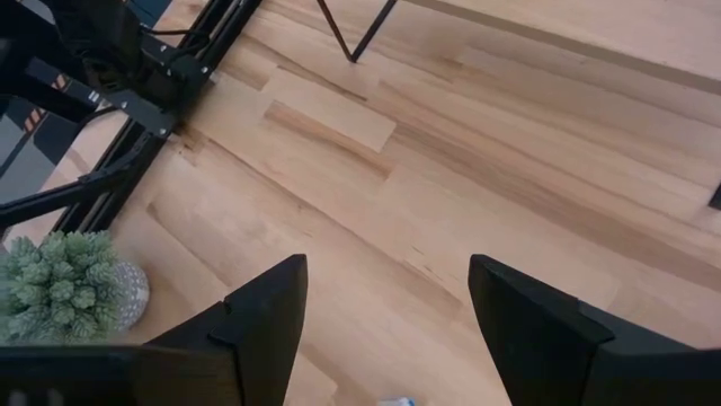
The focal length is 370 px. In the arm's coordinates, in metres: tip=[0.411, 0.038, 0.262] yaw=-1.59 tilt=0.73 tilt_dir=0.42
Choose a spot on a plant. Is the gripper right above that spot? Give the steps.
Plant: at (68, 282)
Where the gripper would land: (470, 299)
Offset right in the image: about -0.389 m
Offset up in the image: about 0.016 m
Image right, in the arm's axes = (cos(yaw), sin(yaw)) = (cos(-1.59), sin(-1.59)) = (-0.019, -1.000)
Image up, in the arm's axes = (-sin(yaw), cos(yaw)) = (1.000, -0.019)
Move = offset right * image right + offset up * image up = -0.389 * (-0.019, -1.000) + 0.016 * (1.000, -0.019) = (0.023, 0.389) m
New position = tip + move = (0.411, 0.038) + (0.023, 0.389) = (0.434, 0.427) m
Distance to move = sqrt(0.023^2 + 0.389^2) = 0.390 m
Lined up (within 0.02 m)? 0.390 >= 0.02, so no
